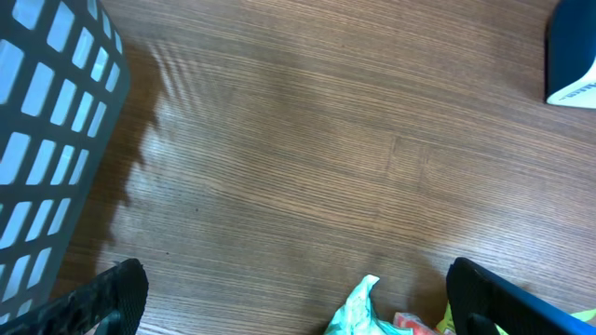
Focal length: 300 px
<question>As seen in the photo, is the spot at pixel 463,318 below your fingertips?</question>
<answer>Yes</answer>
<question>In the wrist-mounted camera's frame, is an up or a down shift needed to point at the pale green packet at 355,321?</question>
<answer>Down</answer>
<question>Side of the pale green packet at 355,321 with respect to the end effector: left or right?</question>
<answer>Right</answer>
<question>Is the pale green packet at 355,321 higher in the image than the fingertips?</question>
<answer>No</answer>
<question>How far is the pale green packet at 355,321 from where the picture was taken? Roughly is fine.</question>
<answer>10 inches</answer>
